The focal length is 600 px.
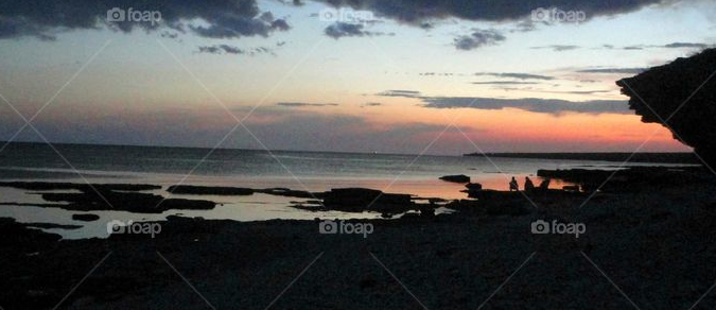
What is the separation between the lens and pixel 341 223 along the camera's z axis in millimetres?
30016

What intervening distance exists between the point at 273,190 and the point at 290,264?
40507mm

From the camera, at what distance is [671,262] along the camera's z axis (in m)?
13.1

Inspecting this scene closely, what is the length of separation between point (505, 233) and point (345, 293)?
25.8 ft

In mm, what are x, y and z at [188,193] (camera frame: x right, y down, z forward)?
(-15076, 3444, 52557)

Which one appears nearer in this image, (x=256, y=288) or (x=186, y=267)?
(x=256, y=288)

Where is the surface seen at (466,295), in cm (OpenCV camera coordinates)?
(221, 289, 1262)

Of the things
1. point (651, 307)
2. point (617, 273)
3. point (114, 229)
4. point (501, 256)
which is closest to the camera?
point (651, 307)

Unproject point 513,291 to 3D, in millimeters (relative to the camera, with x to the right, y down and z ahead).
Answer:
(3161, 2773, 12531)

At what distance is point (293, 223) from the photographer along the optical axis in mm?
30214

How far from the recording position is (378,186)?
66.2 m

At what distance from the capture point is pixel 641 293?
11.6 m

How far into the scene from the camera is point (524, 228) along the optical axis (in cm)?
2080

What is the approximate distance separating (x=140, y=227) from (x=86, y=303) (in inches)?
521

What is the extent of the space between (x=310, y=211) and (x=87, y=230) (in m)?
14.7

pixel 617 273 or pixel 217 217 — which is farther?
pixel 217 217

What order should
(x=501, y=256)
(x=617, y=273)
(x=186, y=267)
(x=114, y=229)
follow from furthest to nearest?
(x=114, y=229)
(x=186, y=267)
(x=501, y=256)
(x=617, y=273)

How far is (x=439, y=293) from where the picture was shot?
13.0 metres

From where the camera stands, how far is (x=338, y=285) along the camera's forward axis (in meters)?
14.4

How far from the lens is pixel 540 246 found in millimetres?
16104

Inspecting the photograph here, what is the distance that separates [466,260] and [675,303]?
5267 mm

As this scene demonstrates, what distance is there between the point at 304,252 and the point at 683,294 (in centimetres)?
1195

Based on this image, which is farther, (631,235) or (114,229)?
(114,229)
